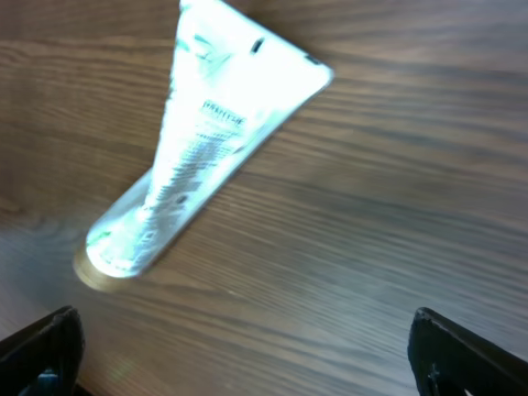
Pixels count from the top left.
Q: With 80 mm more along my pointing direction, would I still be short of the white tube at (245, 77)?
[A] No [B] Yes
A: B
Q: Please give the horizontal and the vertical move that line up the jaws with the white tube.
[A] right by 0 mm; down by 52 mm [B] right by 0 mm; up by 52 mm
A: B
